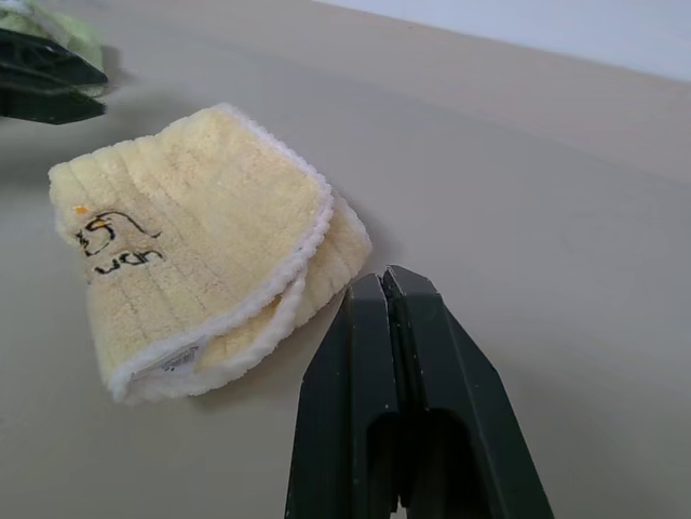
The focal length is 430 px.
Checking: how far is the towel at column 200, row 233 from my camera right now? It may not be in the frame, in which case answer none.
About 0.200 meters.
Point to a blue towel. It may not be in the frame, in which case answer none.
none
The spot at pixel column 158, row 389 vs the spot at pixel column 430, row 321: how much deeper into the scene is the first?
Depth difference is 0.082 meters.
